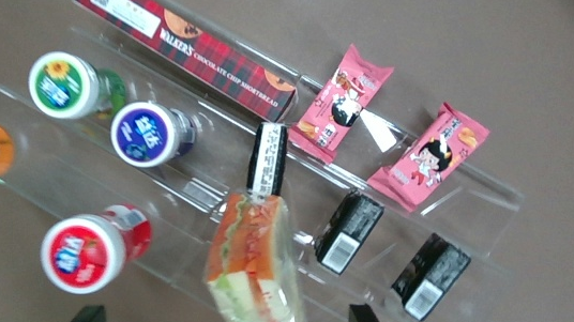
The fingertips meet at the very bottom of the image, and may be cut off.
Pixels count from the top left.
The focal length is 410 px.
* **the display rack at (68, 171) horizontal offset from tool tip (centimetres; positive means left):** 23.5
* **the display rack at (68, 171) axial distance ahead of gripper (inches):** 14.7
